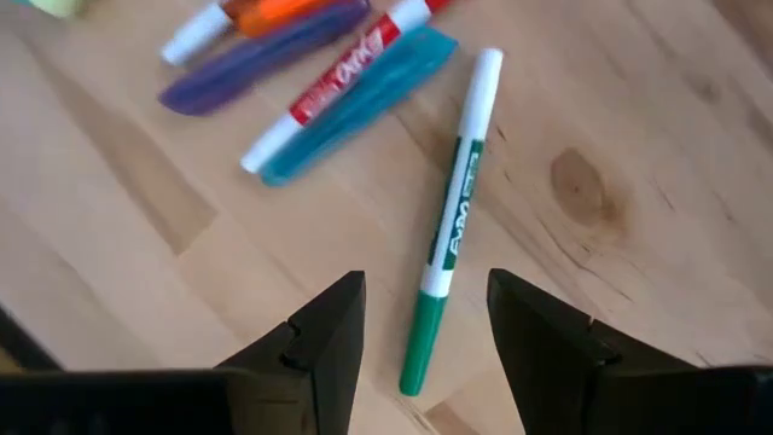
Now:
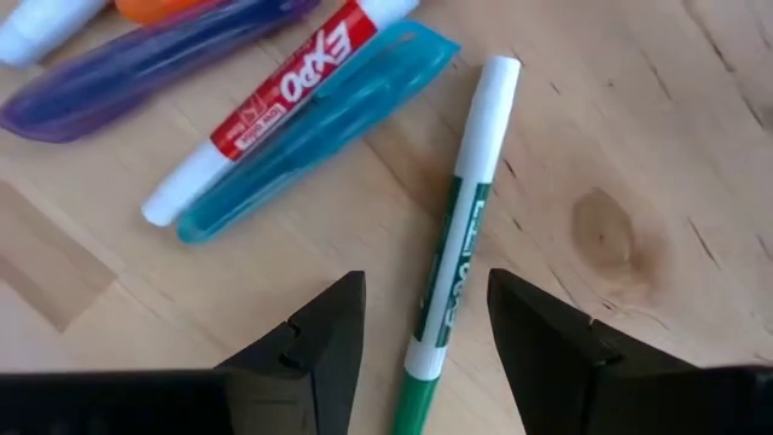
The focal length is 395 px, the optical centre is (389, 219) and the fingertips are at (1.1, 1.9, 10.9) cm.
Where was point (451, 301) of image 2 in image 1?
[454, 232]
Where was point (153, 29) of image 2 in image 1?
[257, 39]
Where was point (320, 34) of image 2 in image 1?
[363, 37]
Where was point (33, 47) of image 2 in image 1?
[185, 54]
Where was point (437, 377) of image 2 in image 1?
[446, 295]
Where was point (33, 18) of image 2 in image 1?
[186, 36]
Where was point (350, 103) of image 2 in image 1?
[382, 84]
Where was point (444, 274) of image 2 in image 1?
[449, 211]
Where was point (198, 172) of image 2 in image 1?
[280, 134]
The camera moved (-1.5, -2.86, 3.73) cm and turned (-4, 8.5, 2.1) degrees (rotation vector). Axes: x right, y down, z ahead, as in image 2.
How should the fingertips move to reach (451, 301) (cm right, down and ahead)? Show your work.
In image 1: (454, 232)
Lens distortion: small
Corrected for the turn = (454, 232) rotated by (4, -8.5, -2.1) degrees = (395, 203)
Parallax in y = 203 − 301 = -98 px
Pixels from centre = 203 − 219 = -16 px
Depth = (focal length × move down − pixels from centre × move ahead) ÷ parallax = (395 × (-2.86) − (-16) × 3.73) ÷ (-98) = (-1129.7 − (-59.68)) ÷ (-98) = -1070.02 ÷ (-98) = 10.9 cm
Right of the camera = (x − centre x) × depth ÷ focal length = (451 − 389) × 10.9 ÷ 395 = 1.7 cm
Down from the camera = (y − centre y) × depth ÷ focal length = (301 − 219) × 10.9 ÷ 395 = 2.3 cm
Offset = (right, down, depth) − fingertips = (1.7, 2.3, 10.9) − (1.1, 1.9, 10.9) = (0.6, 0.4, 0.0) cm
Is that point where the fingertips would close? yes
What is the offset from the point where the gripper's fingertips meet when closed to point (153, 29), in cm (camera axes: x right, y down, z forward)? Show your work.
In image 1: (257, 39)
Lens distortion: small
Corrected for the turn = (257, 39) rotated by (4, -8.5, -2.1) degrees = (174, -2)
Parallax in y = -2 − 29 = -31 px
Pixels from centre = -2 − 219 = -221 px
Depth = (focal length × move down − pixels from centre × move ahead) ÷ parallax = (395 × (-2.86) − (-221) × 3.73) ÷ (-31) = (-1129.7 − (-824.33)) ÷ (-31) = -305.37 ÷ (-31) = 9.9 cm
Right of the camera = (x − centre x) × depth ÷ focal length = (153 − 389) × 9.9 ÷ 395 = -5.9 cm
Down from the camera = (y − centre y) × depth ÷ focal length = (29 − 219) × 9.9 ÷ 395 = -4.8 cm
Offset = (right, down, depth) − fingertips = (-5.9, -4.8, 9.9) − (1.1, 1.9, 10.9) = (-7.0, -6.7, -1.0) cm
Is that point where the fingertips would close? no
